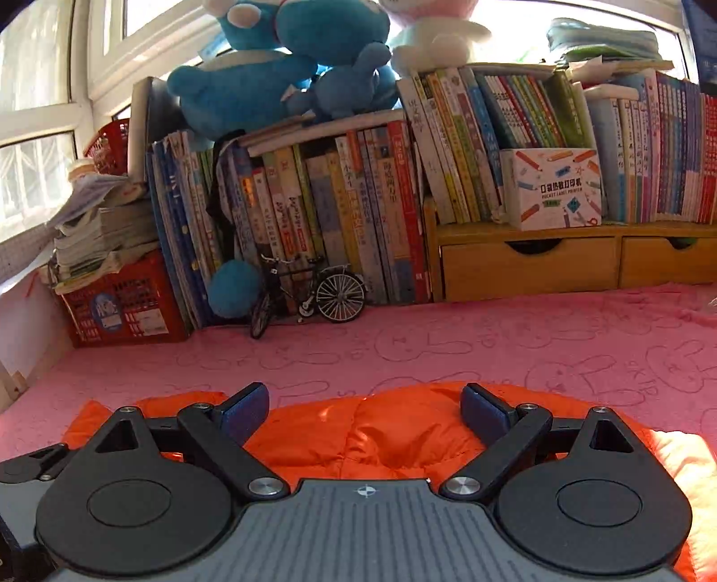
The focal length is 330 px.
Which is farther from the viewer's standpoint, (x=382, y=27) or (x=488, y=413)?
(x=382, y=27)

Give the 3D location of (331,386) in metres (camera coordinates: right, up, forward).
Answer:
(-0.032, -0.072, 0.298)

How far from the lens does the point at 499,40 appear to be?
0.338m

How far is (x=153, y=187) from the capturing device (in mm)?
363

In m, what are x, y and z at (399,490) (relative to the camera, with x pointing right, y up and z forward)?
(0.006, -0.034, 0.056)

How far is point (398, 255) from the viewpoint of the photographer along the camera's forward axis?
41.7 centimetres

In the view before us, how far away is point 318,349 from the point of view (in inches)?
14.28

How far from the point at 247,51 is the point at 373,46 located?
0.565ft

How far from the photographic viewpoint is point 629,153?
0.286 meters

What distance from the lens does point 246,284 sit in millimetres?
397

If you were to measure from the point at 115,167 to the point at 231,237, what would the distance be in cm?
24.9

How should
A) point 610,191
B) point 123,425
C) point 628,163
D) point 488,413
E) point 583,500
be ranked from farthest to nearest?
point 610,191, point 628,163, point 488,413, point 123,425, point 583,500

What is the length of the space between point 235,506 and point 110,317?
0.586m

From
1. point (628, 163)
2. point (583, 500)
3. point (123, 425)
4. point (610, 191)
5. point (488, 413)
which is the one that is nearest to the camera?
point (583, 500)

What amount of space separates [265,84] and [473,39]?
0.884ft

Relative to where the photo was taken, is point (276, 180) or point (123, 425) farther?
point (276, 180)

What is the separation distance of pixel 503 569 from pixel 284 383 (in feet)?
0.975

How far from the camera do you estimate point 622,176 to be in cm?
30.7

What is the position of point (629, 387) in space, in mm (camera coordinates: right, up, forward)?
(218, -66, 210)

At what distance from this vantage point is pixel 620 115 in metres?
0.274

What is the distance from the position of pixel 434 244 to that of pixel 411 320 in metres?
0.091

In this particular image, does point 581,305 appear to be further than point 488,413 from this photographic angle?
Yes

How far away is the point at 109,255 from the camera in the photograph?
318 millimetres
